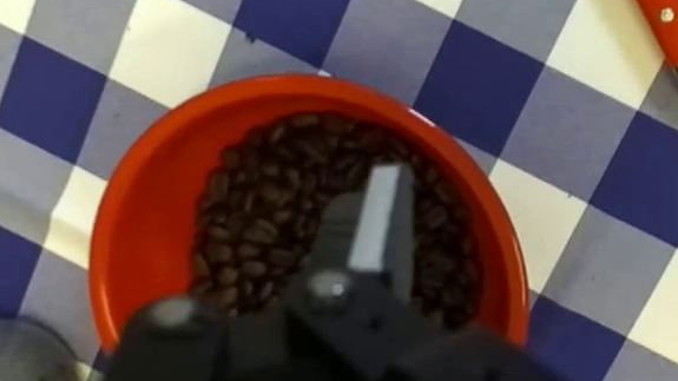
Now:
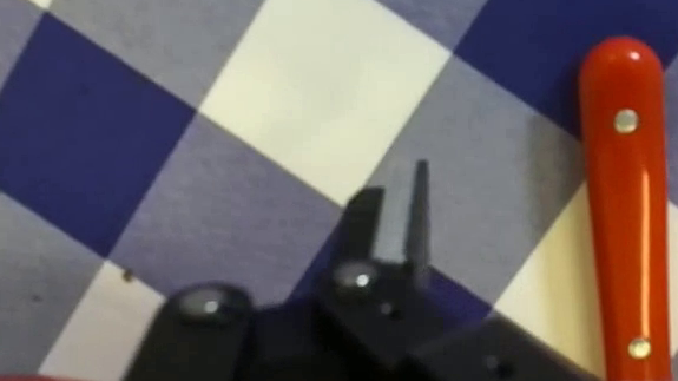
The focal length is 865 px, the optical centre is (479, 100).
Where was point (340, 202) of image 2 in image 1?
[448, 14]
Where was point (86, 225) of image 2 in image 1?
[307, 51]
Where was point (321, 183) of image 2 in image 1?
[438, 6]
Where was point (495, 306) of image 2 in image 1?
[545, 62]
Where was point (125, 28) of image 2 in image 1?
out of view
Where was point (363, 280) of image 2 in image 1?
on the gripper
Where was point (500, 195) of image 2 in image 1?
out of view
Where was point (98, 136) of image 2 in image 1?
out of view
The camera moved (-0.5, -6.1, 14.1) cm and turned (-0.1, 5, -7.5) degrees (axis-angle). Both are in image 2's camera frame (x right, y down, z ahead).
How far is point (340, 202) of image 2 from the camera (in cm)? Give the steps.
Same point in image 1: (448, 14)
Lens distortion: small
Without the rotation = (448, 14) rotated by (0.1, -5, 7.5) degrees = (384, 4)
Disparity in y = 4 - 202 = -198 px
Pixels from centre = 4 - 100 = -96 px
Depth = (focal length · move down - pixels from centre · move ahead) / disparity = (865 · (-6.1) - (-96) · 14.1) / (-198) = (-5276.5 - (-1353.6)) / (-198) = -3922.9 / (-198) = 19.8 cm
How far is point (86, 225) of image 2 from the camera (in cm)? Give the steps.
Same point in image 1: (307, 51)
Lens distortion: small
Without the rotation = (307, 51) rotated by (0.1, -5, 7.5) degrees = (235, 21)
Disparity in y = 21 - 225 = -204 px
Pixels from centre = 21 - 100 = -79 px
Depth = (focal length · move down - pixels from centre · move ahead) / disparity = (865 · (-6.1) - (-79) · 14.1) / (-204) = (-5276.5 - (-1113.9)) / (-204) = -4162.6 / (-204) = 20.4 cm
